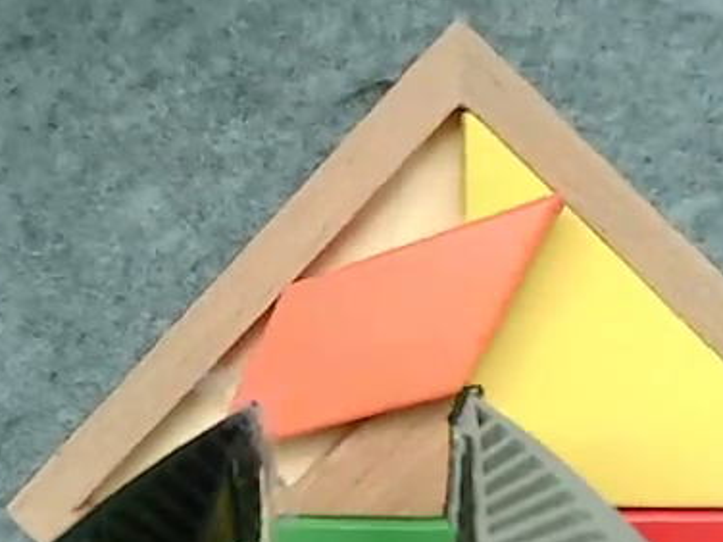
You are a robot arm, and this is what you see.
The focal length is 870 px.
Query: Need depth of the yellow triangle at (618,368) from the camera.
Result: 0.152 metres
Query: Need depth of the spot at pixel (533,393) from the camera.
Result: 0.153 metres
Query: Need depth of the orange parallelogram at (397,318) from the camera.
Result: 0.145 metres
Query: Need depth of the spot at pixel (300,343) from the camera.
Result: 0.151 metres
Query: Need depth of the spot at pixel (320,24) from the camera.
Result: 0.156 metres
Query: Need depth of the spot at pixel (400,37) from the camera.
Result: 0.156 metres
